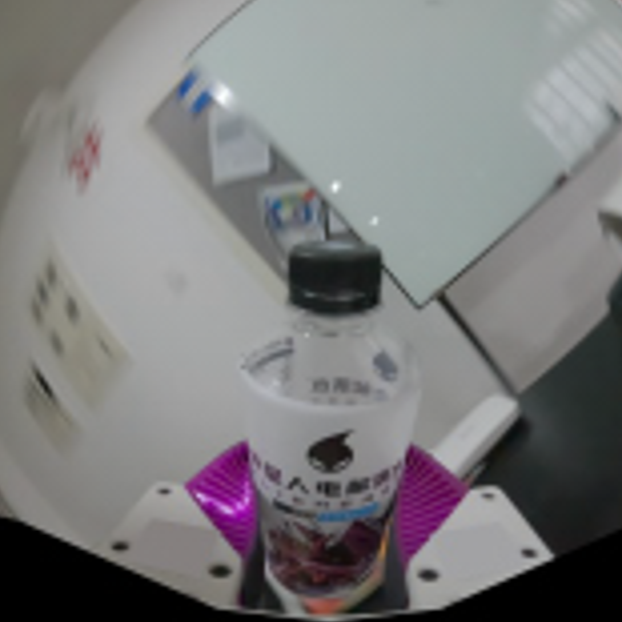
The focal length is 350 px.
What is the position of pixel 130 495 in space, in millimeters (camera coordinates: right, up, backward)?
(-1114, -1122, -1702)

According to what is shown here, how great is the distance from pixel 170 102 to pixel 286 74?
678 millimetres

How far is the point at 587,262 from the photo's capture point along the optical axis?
0.941 metres

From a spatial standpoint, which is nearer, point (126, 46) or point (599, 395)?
point (599, 395)

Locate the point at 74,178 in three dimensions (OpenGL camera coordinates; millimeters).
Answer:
(-1108, 600, -1257)

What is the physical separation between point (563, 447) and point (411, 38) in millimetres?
816

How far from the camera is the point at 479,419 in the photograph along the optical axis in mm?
384

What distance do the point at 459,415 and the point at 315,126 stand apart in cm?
109.1

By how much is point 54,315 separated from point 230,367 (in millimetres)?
1062

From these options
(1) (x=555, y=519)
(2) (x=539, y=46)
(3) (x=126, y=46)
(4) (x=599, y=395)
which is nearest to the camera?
(1) (x=555, y=519)

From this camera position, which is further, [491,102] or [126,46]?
[126,46]

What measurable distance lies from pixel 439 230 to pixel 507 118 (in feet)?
0.982

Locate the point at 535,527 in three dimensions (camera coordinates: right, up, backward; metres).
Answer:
(0.199, -0.199, -0.219)

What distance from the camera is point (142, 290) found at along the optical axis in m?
1.312

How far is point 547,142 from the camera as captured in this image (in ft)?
1.792

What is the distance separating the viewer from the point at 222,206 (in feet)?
3.759

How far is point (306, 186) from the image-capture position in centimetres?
108.0

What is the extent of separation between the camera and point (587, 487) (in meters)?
0.204

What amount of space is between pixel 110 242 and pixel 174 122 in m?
0.564

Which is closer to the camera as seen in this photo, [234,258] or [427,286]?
[427,286]

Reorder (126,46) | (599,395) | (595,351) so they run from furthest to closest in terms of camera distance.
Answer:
(126,46) > (595,351) > (599,395)

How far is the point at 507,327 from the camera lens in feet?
3.492

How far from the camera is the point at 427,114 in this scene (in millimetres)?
613
